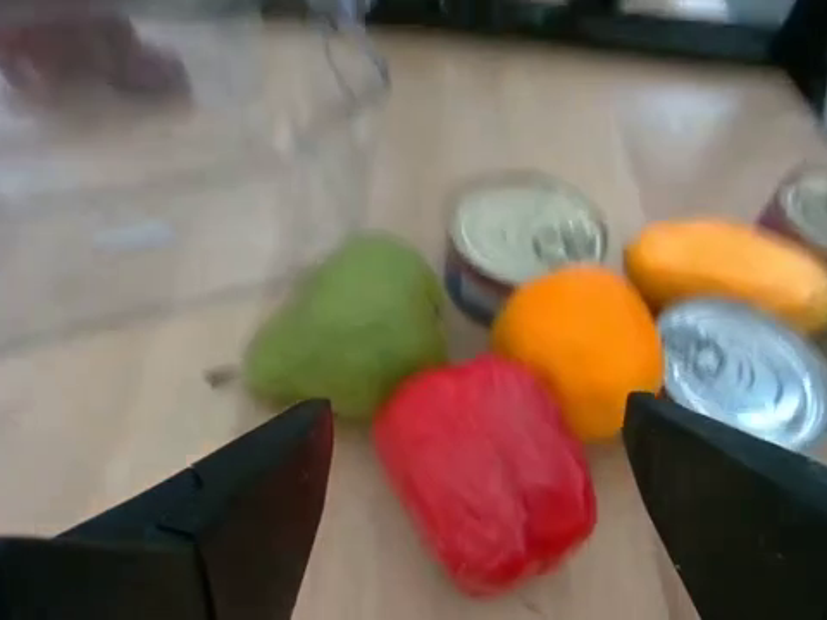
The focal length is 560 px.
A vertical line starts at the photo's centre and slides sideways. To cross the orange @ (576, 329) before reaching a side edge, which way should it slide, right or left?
right
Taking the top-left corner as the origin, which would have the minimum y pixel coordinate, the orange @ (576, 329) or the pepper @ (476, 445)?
the orange
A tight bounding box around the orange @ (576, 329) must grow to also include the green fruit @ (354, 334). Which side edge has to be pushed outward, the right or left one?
left
